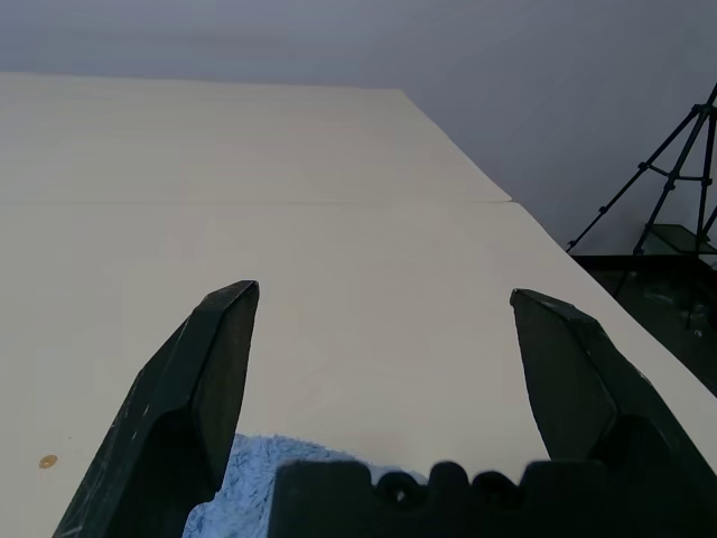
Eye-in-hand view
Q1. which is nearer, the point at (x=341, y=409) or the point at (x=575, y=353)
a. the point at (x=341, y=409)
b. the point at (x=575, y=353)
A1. b

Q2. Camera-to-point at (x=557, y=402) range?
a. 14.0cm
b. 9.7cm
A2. b

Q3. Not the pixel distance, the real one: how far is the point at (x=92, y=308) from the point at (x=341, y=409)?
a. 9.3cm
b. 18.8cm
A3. b

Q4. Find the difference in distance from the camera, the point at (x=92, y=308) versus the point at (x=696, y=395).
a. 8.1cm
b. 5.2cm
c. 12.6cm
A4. b

